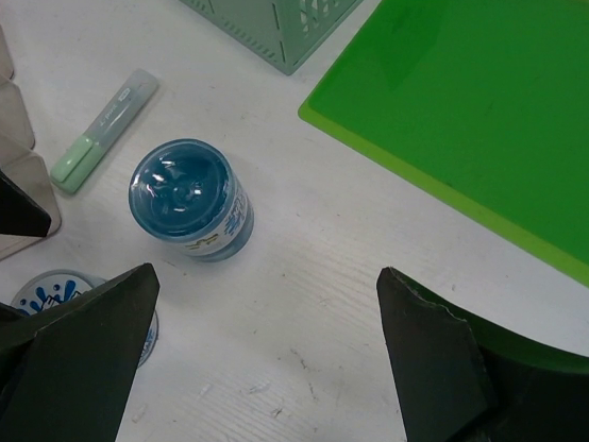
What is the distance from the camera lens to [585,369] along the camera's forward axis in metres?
0.061

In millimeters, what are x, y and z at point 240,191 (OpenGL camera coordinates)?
(-34, 18, -262)

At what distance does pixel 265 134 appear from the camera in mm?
328

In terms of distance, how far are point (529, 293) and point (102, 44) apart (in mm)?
400

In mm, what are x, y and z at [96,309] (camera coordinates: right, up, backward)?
(-49, -22, -101)

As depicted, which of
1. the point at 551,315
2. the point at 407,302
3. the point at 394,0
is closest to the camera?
the point at 407,302

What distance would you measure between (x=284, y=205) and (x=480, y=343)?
235mm

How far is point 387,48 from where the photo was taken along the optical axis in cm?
33.9

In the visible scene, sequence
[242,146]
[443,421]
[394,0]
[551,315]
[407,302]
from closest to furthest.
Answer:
[443,421] → [407,302] → [551,315] → [242,146] → [394,0]

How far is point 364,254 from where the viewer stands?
29.3 centimetres

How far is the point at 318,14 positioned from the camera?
32.0cm

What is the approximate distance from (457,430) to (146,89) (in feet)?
1.107

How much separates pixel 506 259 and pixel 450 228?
0.136 ft

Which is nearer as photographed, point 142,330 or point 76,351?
point 76,351

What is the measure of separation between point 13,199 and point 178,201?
0.284 feet

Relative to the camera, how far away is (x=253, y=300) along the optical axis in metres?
0.291

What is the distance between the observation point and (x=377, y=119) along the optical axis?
1.055ft

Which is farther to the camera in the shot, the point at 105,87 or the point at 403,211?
the point at 105,87

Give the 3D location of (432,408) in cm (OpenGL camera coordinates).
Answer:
(3.3, -4.5, -9.8)

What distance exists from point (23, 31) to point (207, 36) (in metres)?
0.182

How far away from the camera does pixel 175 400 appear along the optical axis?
0.276 m

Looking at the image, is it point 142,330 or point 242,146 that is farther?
point 242,146

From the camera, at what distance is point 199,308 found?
11.54 inches
